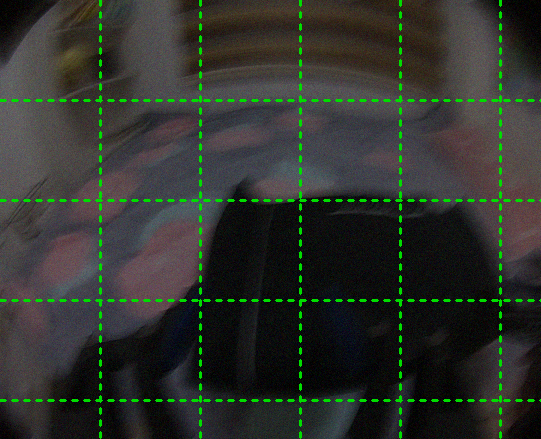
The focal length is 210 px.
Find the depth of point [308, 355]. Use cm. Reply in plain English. Depth: 17.3 centimetres.
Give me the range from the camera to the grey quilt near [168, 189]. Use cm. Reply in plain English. Around 51.0 centimetres.
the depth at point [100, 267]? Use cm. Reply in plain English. I'd say 32.7 centimetres.
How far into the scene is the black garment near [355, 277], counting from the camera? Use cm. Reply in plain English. I'd estimate 21.8 centimetres.
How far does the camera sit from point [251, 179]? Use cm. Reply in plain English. That's 52.0 centimetres.
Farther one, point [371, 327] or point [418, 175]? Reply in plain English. Farther: point [418, 175]
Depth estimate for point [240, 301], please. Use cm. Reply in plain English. It's about 22.2 centimetres away.
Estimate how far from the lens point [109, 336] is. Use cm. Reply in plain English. It's roughly 22.3 centimetres from the lens.
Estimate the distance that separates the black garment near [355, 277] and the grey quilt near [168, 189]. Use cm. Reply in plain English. Around 49.1 centimetres, point to point.
